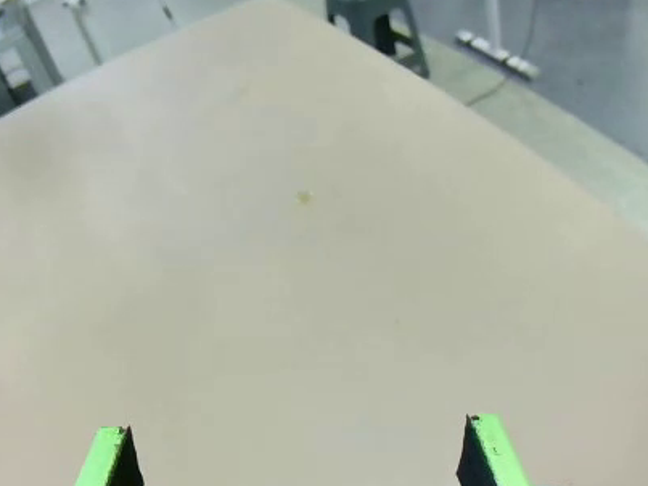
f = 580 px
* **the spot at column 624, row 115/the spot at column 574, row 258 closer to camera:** spot at column 574, row 258
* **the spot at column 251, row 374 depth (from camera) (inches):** 16.1
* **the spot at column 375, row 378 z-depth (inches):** 15.2
